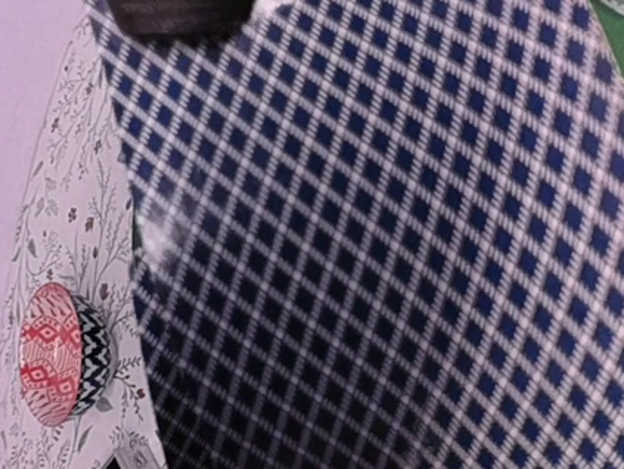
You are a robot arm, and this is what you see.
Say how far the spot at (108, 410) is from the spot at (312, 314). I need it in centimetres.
It's about 39.1 cm.
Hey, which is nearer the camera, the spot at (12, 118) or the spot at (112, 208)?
The spot at (112, 208) sits closer.
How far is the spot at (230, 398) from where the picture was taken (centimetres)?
About 6.8 cm.
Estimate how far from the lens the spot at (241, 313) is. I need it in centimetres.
6.7 cm.
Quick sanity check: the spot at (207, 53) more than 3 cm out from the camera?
Yes
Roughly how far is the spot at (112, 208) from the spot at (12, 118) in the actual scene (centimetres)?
They're about 24.3 cm apart.
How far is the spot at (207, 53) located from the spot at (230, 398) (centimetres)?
Around 4.8 cm, point to point.
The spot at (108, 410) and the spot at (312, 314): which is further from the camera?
The spot at (108, 410), it's more distant.
